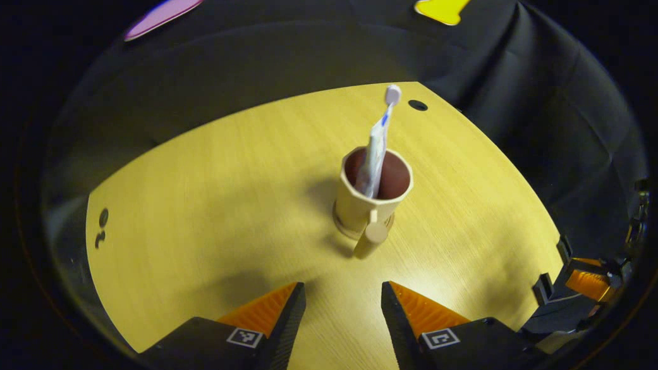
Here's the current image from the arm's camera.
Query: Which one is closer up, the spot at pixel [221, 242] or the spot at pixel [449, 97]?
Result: The spot at pixel [221, 242].
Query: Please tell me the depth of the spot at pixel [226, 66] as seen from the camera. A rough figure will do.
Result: Around 26 centimeters.
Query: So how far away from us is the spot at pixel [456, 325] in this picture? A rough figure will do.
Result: Around 6 centimeters.
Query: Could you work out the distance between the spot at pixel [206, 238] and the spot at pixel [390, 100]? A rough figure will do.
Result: Around 31 centimeters.
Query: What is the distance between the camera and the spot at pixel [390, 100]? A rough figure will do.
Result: Around 16 centimeters.
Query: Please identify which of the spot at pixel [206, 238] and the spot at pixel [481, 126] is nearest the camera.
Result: The spot at pixel [206, 238].
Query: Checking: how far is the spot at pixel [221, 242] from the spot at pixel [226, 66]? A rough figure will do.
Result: Around 33 centimeters.
